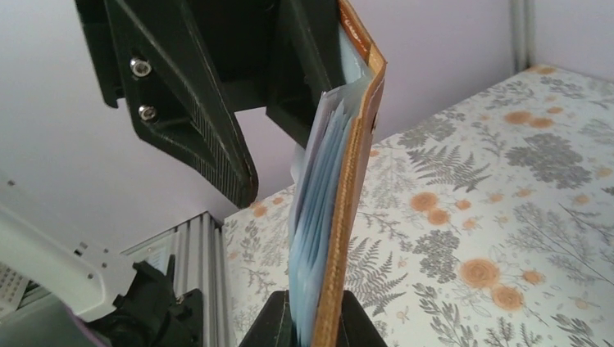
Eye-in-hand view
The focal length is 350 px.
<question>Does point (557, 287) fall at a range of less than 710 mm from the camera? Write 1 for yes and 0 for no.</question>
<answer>1</answer>
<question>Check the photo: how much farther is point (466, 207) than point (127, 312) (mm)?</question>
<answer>121 mm</answer>
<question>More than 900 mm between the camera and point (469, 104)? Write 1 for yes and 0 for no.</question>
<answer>0</answer>
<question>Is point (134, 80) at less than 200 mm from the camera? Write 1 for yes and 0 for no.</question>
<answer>1</answer>
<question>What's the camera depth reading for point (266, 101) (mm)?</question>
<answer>177 mm</answer>
